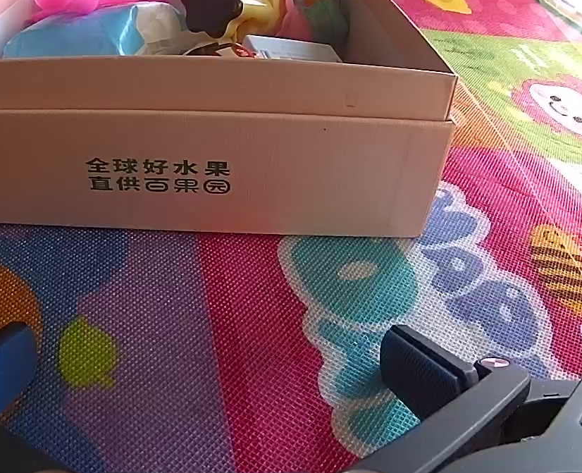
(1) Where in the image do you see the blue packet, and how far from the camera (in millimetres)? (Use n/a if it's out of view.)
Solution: (89, 38), 210 millimeters
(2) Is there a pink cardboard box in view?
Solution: Yes
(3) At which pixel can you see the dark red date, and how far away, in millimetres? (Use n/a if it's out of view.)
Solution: n/a
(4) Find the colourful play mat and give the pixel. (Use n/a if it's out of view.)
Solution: (272, 348)
